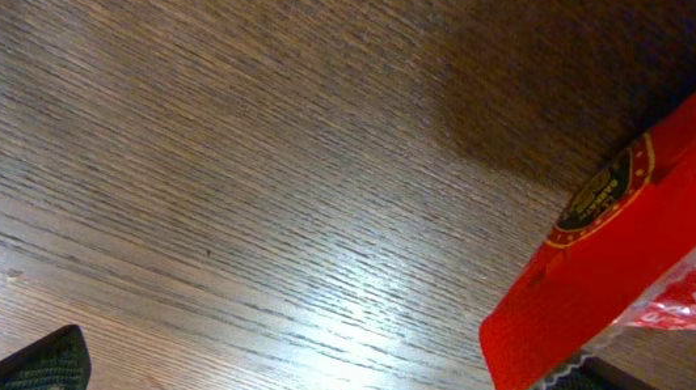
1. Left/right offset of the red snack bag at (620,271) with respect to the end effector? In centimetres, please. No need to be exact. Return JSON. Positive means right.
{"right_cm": 6}
